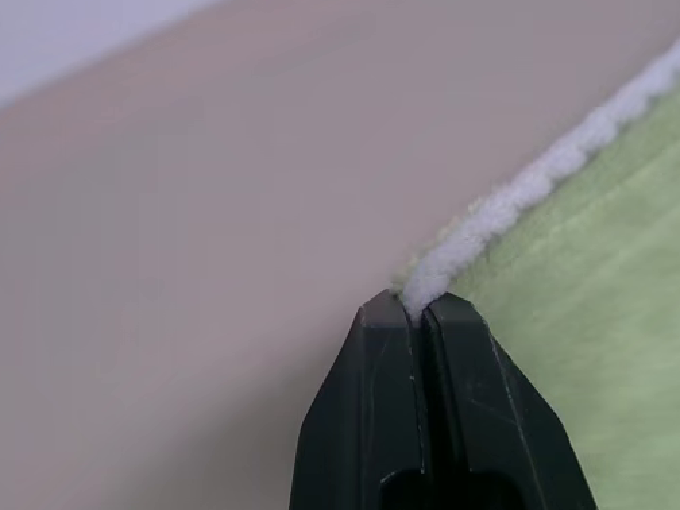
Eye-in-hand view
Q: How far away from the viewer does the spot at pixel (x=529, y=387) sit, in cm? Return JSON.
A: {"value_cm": 6.6}
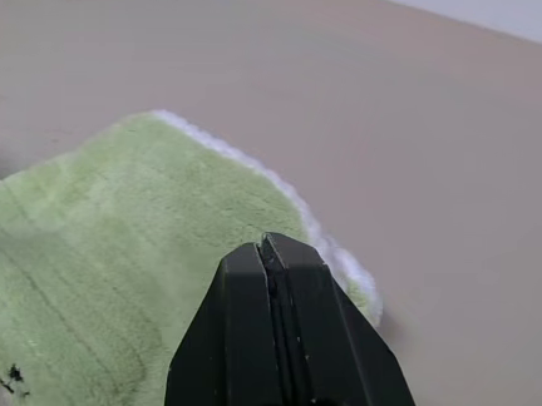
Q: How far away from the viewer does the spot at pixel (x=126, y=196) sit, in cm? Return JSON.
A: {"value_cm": 19.0}
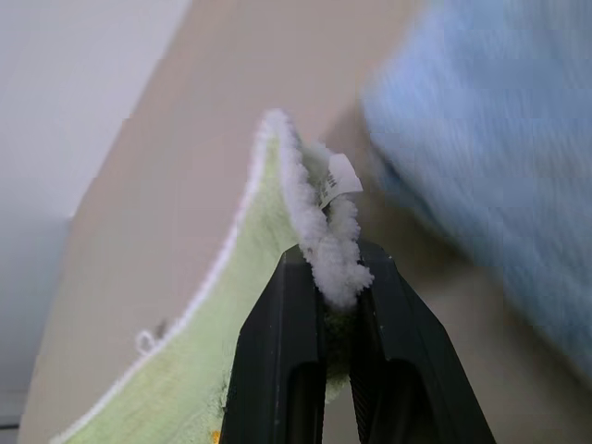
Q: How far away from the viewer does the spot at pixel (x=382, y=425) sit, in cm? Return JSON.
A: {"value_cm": 6.3}
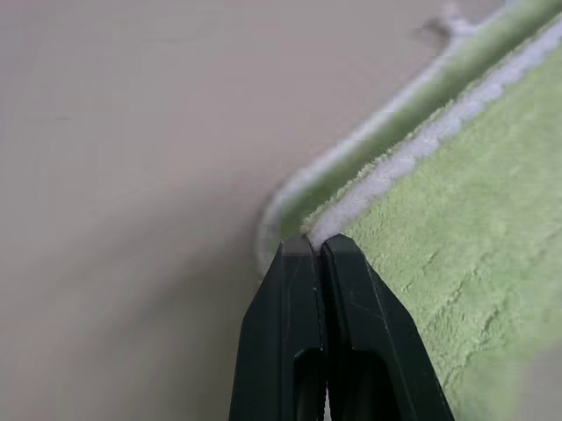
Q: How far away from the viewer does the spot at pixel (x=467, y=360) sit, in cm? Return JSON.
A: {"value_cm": 9.7}
